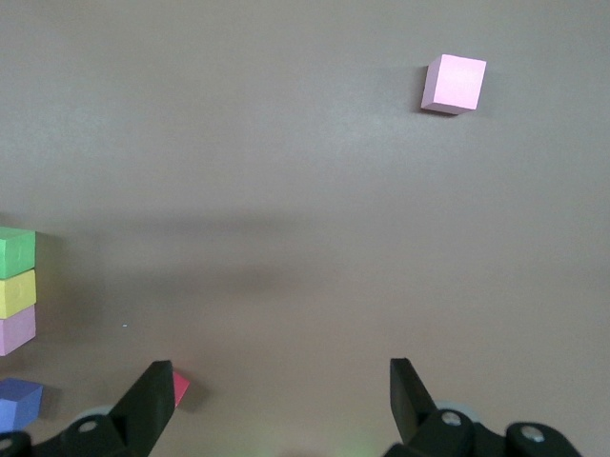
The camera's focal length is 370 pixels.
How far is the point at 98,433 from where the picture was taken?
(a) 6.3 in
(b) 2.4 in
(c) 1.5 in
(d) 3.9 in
(d)
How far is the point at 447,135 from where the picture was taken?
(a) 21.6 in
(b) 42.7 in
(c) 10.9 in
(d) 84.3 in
(a)
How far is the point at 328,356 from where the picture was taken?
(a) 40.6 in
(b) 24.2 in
(b)
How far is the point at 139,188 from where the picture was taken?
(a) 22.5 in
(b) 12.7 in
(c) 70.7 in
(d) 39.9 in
(a)
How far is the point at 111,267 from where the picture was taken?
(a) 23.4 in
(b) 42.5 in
(a)
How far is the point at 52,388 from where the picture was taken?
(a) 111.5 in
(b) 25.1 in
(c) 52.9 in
(b)
